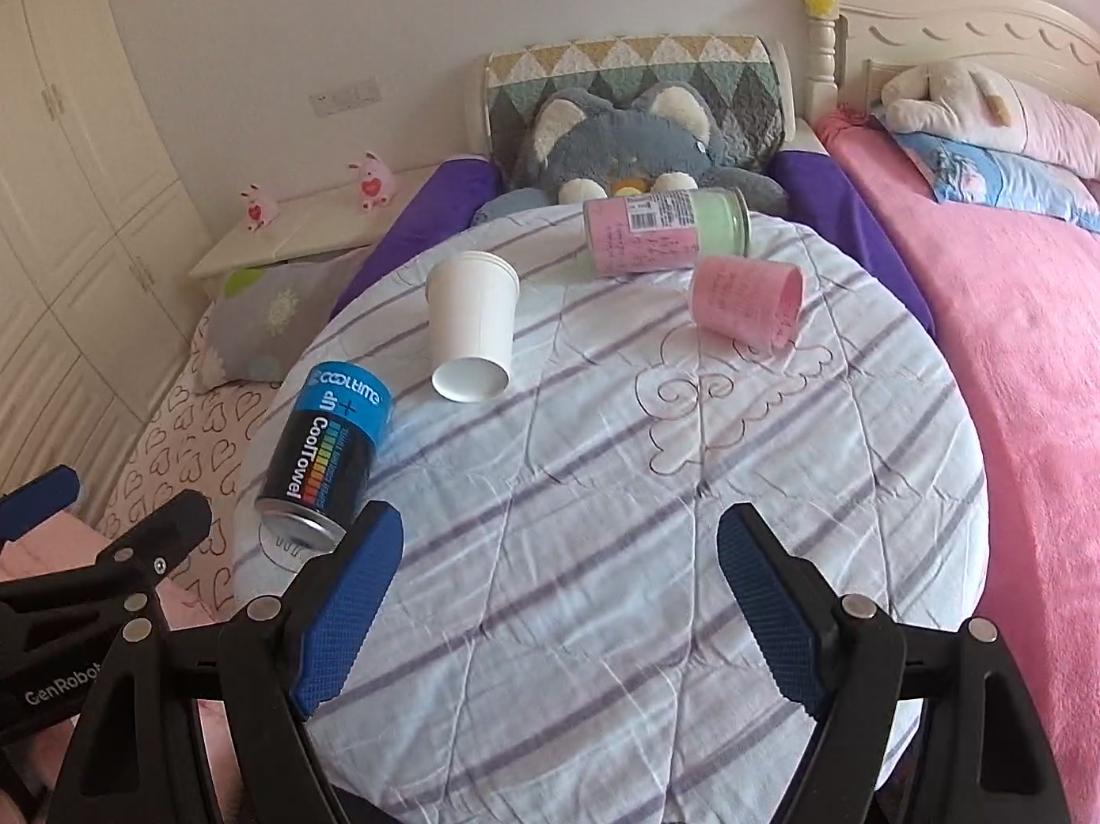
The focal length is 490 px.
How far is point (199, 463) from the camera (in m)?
0.954
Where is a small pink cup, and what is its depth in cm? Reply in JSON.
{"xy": [745, 300], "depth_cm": 30.4}
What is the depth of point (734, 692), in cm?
18.6
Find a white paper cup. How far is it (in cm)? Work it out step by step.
Pixel: (472, 289)
Edge pixels: (464, 402), (475, 251)
Apparent size = sqrt((475 - 464)^2 + (402 - 251)^2) = 151 px
Real size: about 11.0 cm
Depth = focal length * real size / apparent size = 490 * 11.0 / 151 = 35.7 cm
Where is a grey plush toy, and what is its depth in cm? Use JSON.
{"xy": [586, 149], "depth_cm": 89.0}
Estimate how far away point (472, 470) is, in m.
0.304
